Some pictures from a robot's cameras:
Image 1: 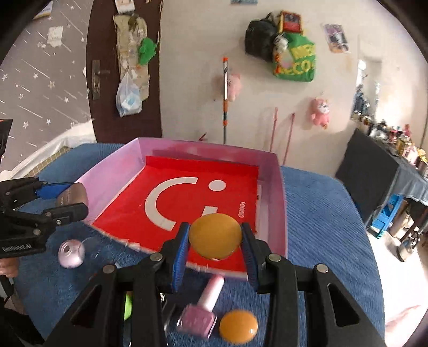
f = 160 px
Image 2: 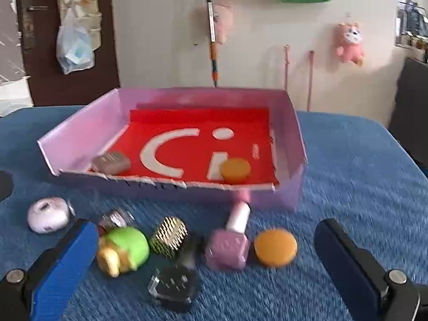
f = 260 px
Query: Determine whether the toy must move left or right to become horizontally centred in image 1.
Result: Left.
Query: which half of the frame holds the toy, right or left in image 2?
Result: Left.
